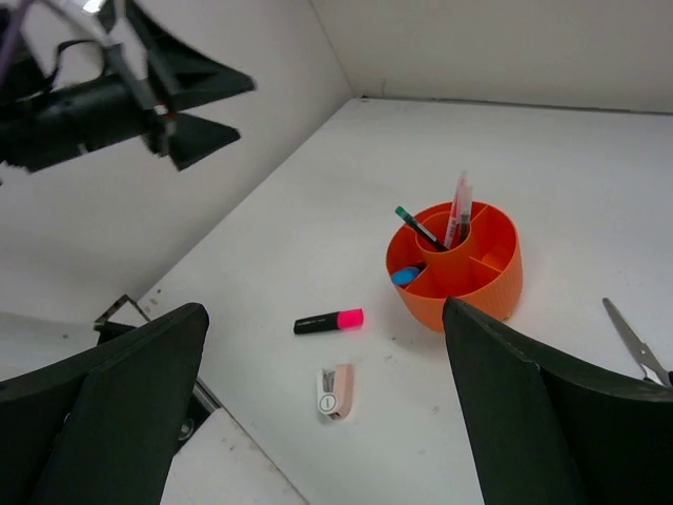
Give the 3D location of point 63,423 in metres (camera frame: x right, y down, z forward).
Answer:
(-0.049, 0.030, 0.073)

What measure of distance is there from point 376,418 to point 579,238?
0.33 m

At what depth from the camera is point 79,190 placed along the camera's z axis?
0.74 metres

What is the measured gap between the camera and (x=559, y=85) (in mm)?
687

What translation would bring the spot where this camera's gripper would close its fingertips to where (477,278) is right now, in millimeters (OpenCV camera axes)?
(156, 5, 299)

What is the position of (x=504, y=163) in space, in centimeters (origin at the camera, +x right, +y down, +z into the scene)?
(26.5, -14.7, 66.3)

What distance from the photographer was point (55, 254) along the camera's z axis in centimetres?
75.0

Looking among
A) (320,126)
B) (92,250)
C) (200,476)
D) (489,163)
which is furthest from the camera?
(320,126)

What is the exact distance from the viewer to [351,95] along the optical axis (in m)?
1.08

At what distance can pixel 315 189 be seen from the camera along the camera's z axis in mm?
834

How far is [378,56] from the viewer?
92.0 cm

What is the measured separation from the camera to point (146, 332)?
11.0 centimetres

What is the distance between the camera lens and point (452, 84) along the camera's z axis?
837mm

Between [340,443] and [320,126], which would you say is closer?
[340,443]

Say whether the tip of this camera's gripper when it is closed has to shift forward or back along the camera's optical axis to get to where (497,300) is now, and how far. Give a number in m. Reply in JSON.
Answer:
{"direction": "forward", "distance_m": 0.287}

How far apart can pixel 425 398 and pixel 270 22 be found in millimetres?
826

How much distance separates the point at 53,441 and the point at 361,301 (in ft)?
1.75

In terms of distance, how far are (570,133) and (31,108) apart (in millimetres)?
695

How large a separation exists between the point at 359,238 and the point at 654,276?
394 millimetres

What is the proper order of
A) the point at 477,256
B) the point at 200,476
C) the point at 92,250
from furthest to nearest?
the point at 92,250, the point at 200,476, the point at 477,256

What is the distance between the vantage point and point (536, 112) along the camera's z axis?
716 millimetres

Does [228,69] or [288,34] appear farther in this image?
[288,34]

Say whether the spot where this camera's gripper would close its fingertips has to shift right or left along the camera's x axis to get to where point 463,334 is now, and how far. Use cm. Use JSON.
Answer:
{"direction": "right", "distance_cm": 4.3}

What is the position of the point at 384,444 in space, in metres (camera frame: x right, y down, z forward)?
(0.050, 0.205, 0.449)

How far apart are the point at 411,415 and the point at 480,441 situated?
369 mm

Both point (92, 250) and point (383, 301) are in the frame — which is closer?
point (383, 301)

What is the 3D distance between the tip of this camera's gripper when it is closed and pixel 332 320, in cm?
43.0
